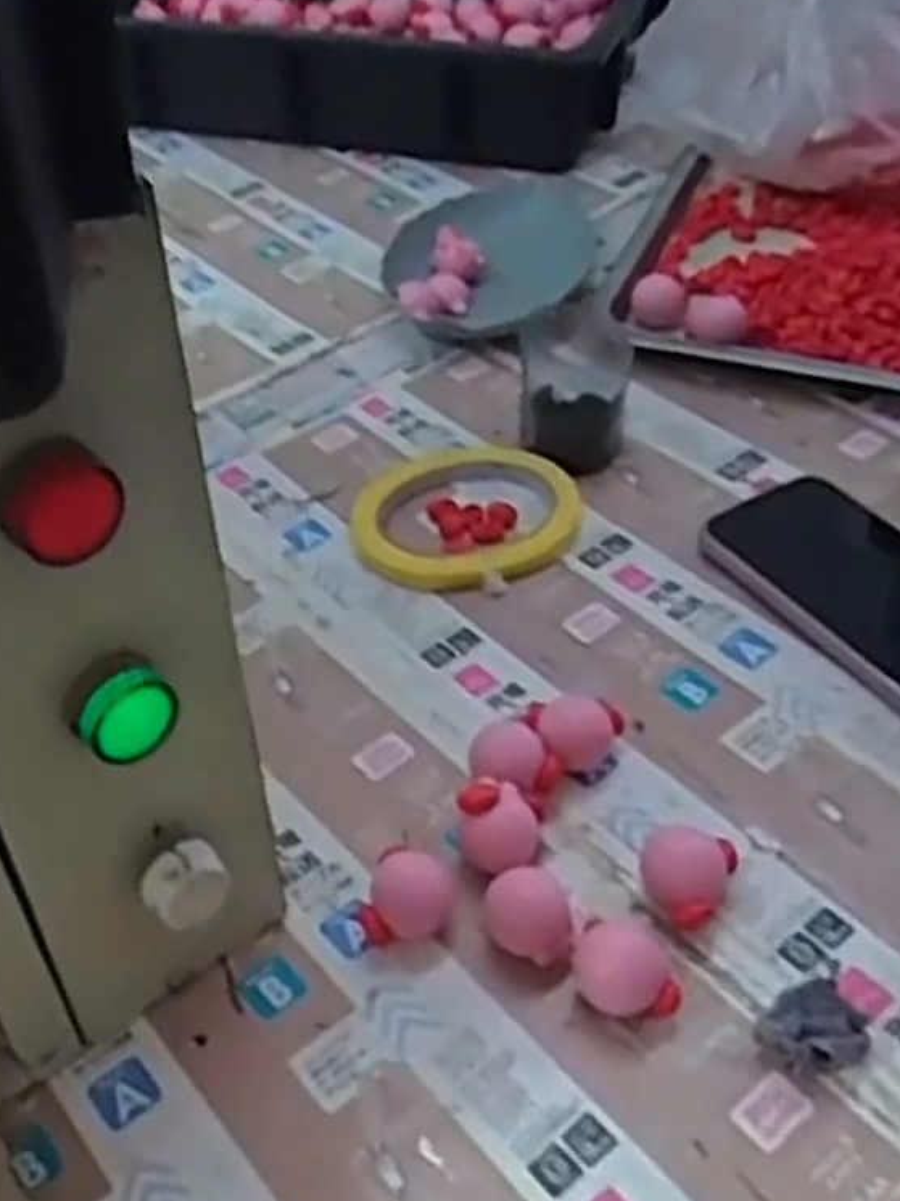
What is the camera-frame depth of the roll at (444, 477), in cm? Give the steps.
Opposite edges: (349, 534), (583, 504)
Physical size across the line of sight ≈ 11.3 cm
Apparent size = √((583 − 349)² + (534 − 504)²) = 236 px
Focal length ≈ 1260 px
Distance = focal length × physical size ÷ apparent size = 1260 × 11.3 ÷ 236 = 60.3 cm
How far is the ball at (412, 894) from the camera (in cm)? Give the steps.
Opposite edges: (408, 848), (409, 942)
Physical size across the line of sight ≈ 3.3 cm
Apparent size = √((409 − 408)² + (942 − 848)²) = 94 px
Distance = focal length × physical size ÷ apparent size = 1260 × 3.3 ÷ 94 = 44.2 cm
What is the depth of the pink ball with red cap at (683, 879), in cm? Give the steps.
Opposite edges: (687, 826), (687, 932)
Physical size across the line of sight ≈ 3.7 cm
Apparent size = 932 − 826 = 106 px
Distance = focal length × physical size ÷ apparent size = 1260 × 3.7 ÷ 106 = 44.0 cm
